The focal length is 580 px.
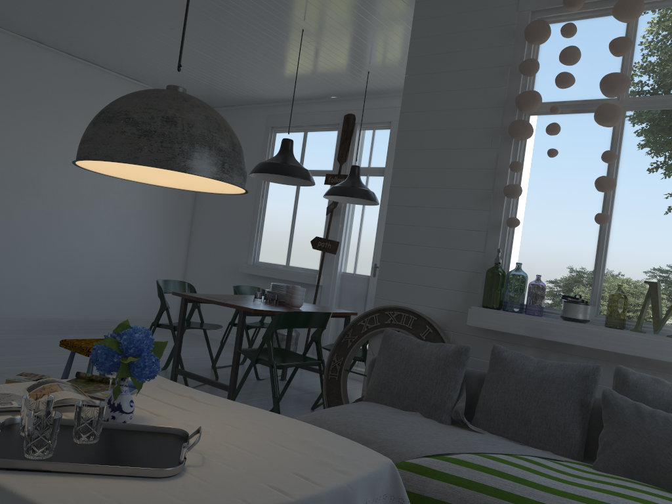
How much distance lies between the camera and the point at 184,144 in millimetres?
1820

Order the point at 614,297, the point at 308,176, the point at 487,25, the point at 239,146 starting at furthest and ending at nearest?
the point at 614,297 > the point at 308,176 > the point at 487,25 > the point at 239,146

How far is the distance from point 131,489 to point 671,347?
2949 mm

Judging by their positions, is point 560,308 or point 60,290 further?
point 60,290

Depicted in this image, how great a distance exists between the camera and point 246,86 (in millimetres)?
8056

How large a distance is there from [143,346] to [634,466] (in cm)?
234

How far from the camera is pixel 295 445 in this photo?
81.3 inches

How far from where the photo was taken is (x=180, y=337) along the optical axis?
537cm

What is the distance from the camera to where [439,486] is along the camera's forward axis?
104 inches

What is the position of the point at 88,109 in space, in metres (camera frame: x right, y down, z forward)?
(-3.41, -2.11, 8.02)

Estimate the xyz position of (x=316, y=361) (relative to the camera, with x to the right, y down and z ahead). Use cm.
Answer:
(-16, 83, 484)

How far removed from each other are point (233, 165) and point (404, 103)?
293 centimetres

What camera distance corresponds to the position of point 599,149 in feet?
12.4

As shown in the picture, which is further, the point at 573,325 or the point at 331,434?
the point at 573,325

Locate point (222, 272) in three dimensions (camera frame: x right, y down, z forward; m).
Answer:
(-1.78, 0.16, 9.08)

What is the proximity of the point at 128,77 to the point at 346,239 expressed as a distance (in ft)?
13.0

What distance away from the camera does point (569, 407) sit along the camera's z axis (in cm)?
315

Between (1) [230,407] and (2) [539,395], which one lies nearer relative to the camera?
(1) [230,407]

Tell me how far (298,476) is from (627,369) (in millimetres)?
2136

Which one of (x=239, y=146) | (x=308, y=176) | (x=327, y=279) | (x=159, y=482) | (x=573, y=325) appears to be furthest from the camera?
(x=327, y=279)

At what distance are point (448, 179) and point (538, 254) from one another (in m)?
0.86

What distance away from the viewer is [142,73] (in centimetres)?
814

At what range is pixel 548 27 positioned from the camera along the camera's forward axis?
152 inches
